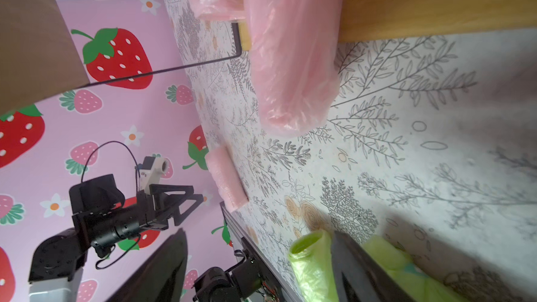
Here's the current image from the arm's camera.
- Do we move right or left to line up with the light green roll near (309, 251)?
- Aligning the TCP with the light green roll near (309, 251) requires a shift to the right.
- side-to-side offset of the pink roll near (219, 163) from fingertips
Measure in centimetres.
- The side-to-side move that centers the gripper on the pink roll near (219, 163) is 8.5cm to the left.
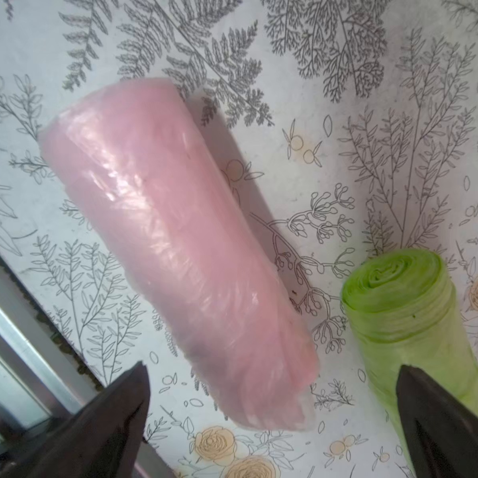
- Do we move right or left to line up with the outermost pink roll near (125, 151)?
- Aligning the TCP with the outermost pink roll near (125, 151) requires a shift to the left.
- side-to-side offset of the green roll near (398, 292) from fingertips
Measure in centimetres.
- The side-to-side move that centers the gripper on the green roll near (398, 292) is 6.0cm to the right.
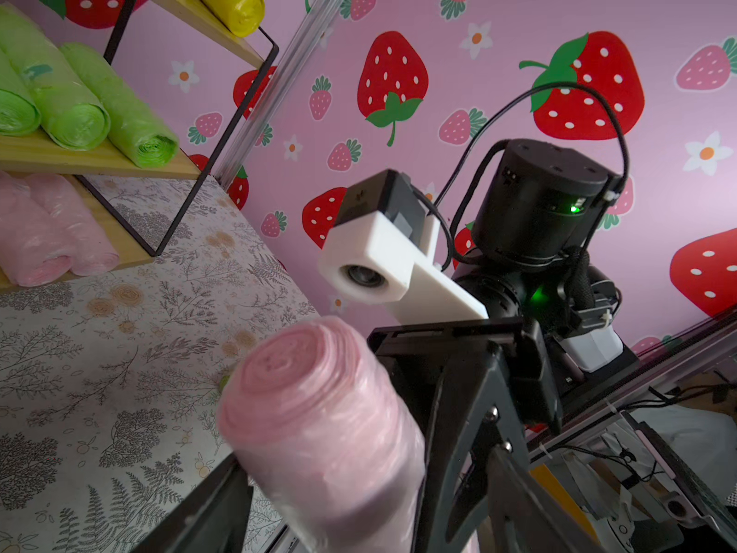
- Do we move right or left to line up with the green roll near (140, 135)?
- Aligning the TCP with the green roll near (140, 135) requires a shift to the left.
